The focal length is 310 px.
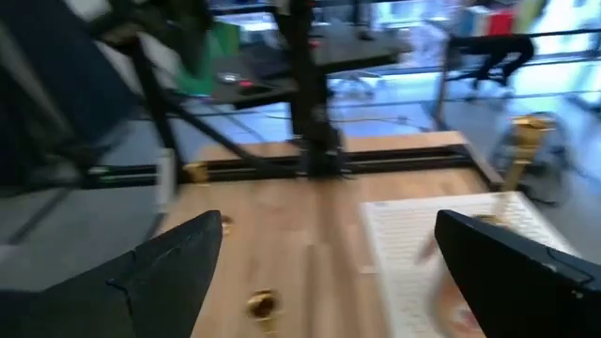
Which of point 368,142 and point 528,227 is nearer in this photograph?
point 528,227

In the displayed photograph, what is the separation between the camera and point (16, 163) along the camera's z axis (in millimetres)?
2226

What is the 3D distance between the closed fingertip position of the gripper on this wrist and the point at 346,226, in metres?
0.526

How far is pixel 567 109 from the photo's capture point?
9.051 feet

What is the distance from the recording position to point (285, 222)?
643 millimetres

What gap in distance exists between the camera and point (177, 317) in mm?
76

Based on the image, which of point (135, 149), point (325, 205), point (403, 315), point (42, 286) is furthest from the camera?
point (135, 149)

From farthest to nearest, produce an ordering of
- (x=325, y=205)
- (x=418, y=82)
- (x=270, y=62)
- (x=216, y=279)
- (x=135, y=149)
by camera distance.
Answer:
(x=418, y=82), (x=135, y=149), (x=270, y=62), (x=325, y=205), (x=216, y=279)

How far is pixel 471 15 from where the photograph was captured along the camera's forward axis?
198.7 centimetres

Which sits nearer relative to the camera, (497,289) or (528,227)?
(497,289)

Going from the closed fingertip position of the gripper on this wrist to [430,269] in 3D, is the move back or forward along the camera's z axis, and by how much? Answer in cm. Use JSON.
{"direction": "forward", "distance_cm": 23.6}

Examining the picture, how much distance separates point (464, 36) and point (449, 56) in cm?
34.1

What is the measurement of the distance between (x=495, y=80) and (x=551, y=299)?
3.621 meters

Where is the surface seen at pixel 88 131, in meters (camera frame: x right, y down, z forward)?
(-1.924, -0.325, 2.654)

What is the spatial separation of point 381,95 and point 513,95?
1.308m

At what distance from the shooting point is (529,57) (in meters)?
2.695

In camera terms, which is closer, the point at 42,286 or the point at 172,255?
the point at 172,255

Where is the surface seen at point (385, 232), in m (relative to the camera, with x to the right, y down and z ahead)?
(0.103, 0.083, 0.396)

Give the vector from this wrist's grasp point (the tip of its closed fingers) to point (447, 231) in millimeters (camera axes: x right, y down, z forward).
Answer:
(36, 2, -10)

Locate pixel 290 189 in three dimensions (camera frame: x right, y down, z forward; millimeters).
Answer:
(-38, 50, 735)

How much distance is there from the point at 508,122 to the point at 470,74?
0.746 metres

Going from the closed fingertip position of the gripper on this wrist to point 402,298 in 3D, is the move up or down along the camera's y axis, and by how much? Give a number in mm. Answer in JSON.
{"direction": "down", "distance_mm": 118}

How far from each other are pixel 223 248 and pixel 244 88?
67.6 centimetres

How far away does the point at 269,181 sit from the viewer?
76.2 centimetres

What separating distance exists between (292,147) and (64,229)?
1857mm

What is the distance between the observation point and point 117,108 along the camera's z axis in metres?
3.002

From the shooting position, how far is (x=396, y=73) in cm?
365.5
